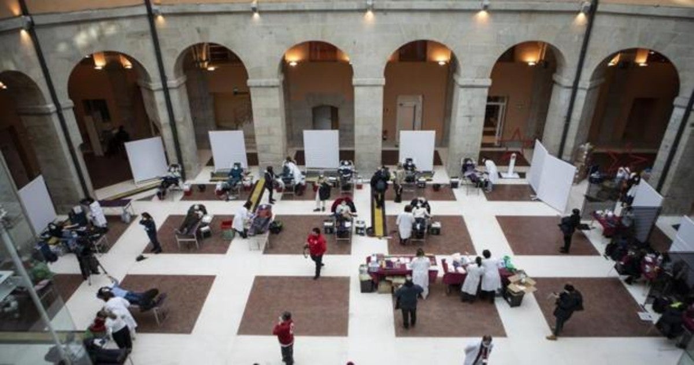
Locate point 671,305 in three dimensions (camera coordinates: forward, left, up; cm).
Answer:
(1212, -839, -317)

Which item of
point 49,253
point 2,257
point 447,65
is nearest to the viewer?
point 2,257

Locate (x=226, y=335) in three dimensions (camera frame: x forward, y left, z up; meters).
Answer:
(12.65, 3.24, -4.12)

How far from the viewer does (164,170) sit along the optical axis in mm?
21250

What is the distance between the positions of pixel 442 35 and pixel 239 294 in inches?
481

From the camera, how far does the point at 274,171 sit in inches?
837

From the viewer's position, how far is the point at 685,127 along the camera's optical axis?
53.7 ft

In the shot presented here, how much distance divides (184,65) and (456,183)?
14226 mm

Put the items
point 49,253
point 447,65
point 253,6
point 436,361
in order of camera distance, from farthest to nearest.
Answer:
point 447,65, point 253,6, point 49,253, point 436,361

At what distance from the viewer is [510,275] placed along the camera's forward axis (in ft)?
44.3

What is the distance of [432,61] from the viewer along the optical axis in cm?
2286

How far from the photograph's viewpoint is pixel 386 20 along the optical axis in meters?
18.1

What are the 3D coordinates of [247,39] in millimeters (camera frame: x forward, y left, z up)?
(18641, 3951, 5702)

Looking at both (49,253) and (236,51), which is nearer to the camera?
(49,253)

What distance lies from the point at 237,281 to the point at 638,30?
1642 centimetres

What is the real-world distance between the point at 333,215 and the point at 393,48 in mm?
7180

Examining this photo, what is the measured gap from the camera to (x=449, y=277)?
13555mm

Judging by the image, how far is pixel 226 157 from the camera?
843 inches

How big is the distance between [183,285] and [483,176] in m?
12.3

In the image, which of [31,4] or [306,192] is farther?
[306,192]

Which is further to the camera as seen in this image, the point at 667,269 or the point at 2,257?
the point at 667,269

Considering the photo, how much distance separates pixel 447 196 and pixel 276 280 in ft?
27.4

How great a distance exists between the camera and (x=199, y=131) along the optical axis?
2469cm
